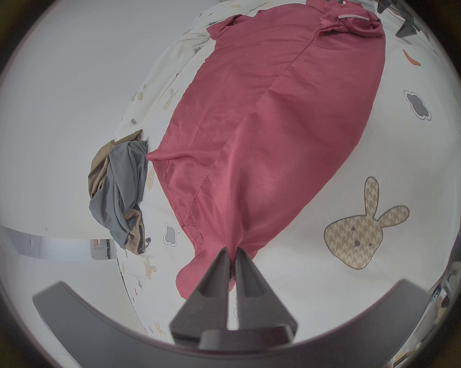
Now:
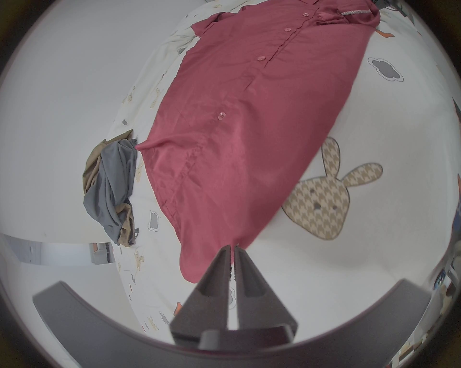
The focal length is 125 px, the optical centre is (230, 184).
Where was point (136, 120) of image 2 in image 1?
[146, 119]
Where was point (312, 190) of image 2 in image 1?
[353, 228]
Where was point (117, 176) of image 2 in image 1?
[127, 181]
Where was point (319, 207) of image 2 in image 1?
[358, 244]
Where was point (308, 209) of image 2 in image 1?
[349, 246]
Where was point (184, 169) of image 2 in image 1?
[213, 189]
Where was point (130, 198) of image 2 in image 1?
[139, 204]
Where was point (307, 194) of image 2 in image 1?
[349, 231]
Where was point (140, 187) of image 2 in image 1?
[152, 195]
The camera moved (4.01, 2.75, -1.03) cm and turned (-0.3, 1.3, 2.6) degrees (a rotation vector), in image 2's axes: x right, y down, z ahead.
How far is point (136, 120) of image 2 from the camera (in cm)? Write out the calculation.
In image 1: (146, 119)
Lens distortion: too large to triangulate
Depth ≈ 46.0 cm
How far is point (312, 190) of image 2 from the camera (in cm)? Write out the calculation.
In image 1: (353, 228)
Lens distortion: too large to triangulate
Depth ≈ 8.8 cm
